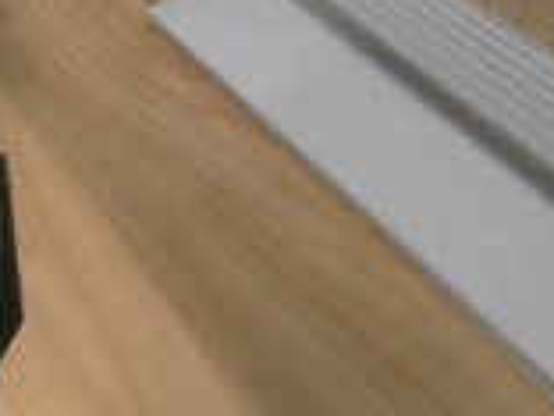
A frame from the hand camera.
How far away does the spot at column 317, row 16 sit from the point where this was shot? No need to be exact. around 48 centimetres
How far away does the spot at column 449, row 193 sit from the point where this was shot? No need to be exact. around 40 centimetres
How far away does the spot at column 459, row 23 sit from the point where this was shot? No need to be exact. around 48 centimetres
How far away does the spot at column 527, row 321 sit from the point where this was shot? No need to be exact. around 36 centimetres
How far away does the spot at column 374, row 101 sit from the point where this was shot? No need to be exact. around 44 centimetres
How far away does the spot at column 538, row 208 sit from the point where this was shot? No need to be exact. around 40 centimetres
